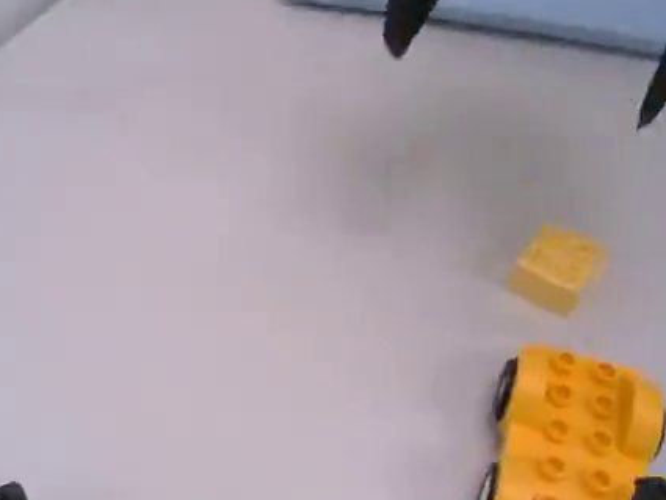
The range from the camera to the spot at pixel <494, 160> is 373 millimetres.
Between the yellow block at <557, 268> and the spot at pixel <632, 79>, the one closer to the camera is the yellow block at <557, 268>.
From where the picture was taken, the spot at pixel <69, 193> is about 351 millimetres away.
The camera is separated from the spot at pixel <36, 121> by 399 millimetres.
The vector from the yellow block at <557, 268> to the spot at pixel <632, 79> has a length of 222 millimetres.
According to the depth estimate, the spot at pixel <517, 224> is 336 millimetres from the camera.
